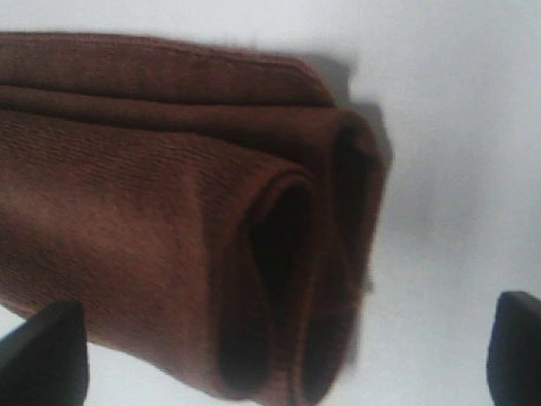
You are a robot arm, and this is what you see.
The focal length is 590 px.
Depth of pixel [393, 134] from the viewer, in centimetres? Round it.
Close to 16 centimetres.
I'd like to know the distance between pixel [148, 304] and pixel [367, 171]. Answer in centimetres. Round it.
Around 7 centimetres, point to point.
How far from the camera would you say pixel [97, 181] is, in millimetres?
I'd say 158 millimetres.
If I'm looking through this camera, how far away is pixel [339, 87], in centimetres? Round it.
About 16 centimetres.
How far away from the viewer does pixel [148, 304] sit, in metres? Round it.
Approximately 0.15 metres.
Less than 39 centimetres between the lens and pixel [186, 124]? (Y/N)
Y
